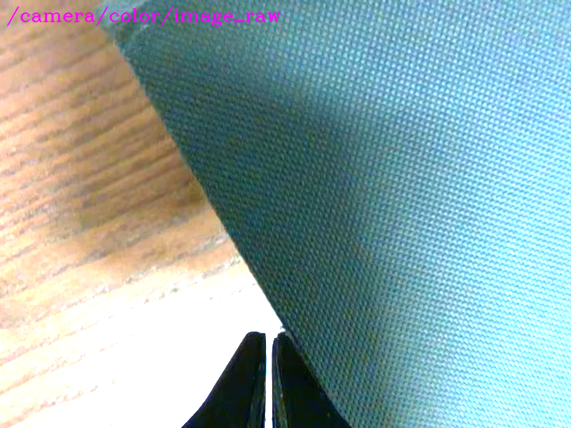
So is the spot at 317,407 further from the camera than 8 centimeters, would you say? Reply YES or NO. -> NO.
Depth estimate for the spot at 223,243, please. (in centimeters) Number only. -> 14.3
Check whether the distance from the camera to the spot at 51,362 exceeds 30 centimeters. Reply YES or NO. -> NO.
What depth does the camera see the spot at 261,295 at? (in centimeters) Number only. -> 14.7
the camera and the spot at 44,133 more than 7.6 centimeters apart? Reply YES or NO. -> YES.
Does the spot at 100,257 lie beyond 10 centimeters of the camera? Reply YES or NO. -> YES.
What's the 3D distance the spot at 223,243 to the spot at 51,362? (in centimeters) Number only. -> 7.6
